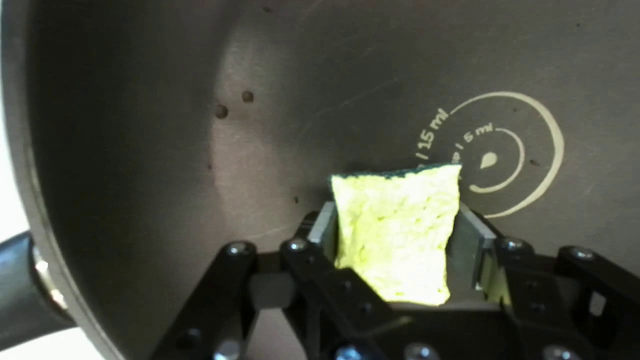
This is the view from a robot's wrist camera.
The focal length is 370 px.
Q: What's the distance between the small yellow sponge at (400, 239) and the spot at (397, 137)? Give it in centimeters. Leave out the unit.
A: 4.3
Q: depth from camera for the small yellow sponge at (400, 239)
Give it in centimeters. Leave out the unit.
A: 14.9
Q: The spot at (281, 34) — depth? Give it in centimeters. Leave out the unit.
A: 14.0
Q: dist the spot at (308, 149) to the spot at (623, 76)? Give it in centimeters. Leave out the unit.
A: 12.9
